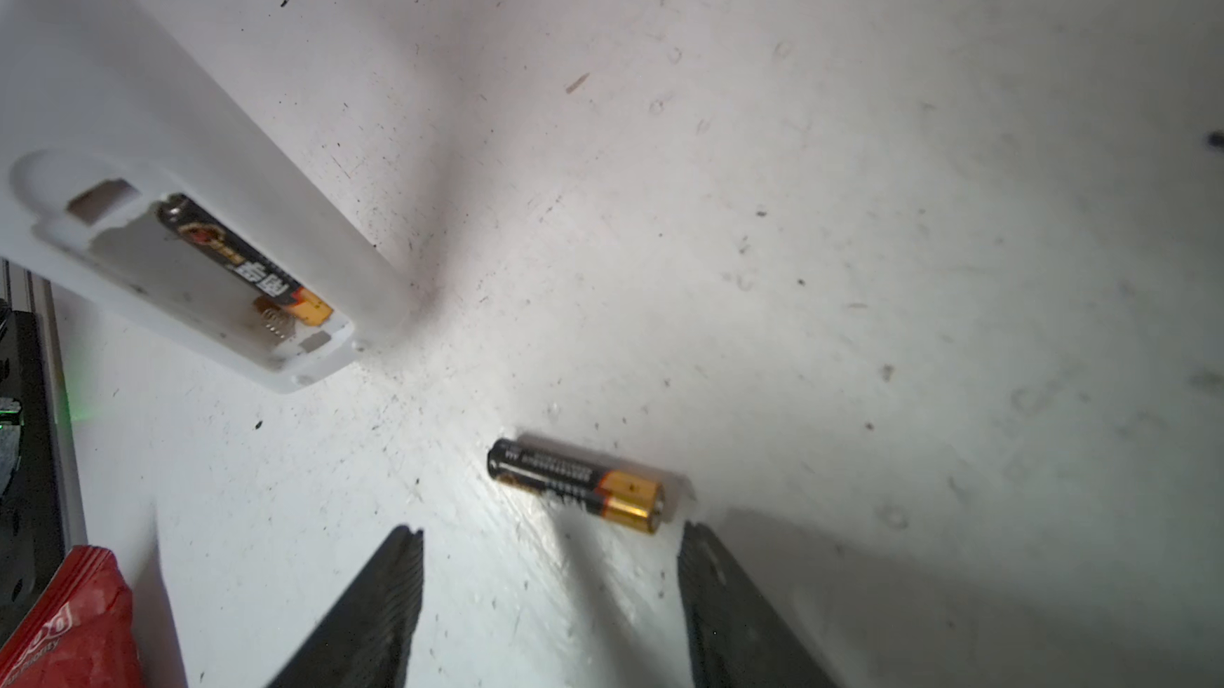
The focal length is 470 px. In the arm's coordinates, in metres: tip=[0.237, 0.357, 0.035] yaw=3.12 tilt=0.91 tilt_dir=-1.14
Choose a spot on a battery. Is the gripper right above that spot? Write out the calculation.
Battery: pixel (616, 494)
Spot straight below the gripper: (590, 531)
Offset right in the picture ≈ 0.010 m
Offset up in the picture ≈ 0.009 m
Picture right, in the arm's axes = (cos(yaw), sin(yaw)) = (cos(3.12), sin(3.12)) = (-1.000, 0.022)
Picture up, in the arm's axes = (-sin(yaw), cos(yaw)) = (-0.022, -1.000)
Move = offset right × picture right + offset up × picture up = 0.010 × (-1.000, 0.022) + 0.009 × (-0.022, -1.000) = (-0.010, -0.009) m
Target = tip + move = (0.237, 0.357) + (-0.010, -0.009) = (0.227, 0.348) m
Length of the move = √((-0.010)² + (-0.009)²) = 0.013 m
Lined up (within 0.02 m)? 0.013 < 0.02, so yes
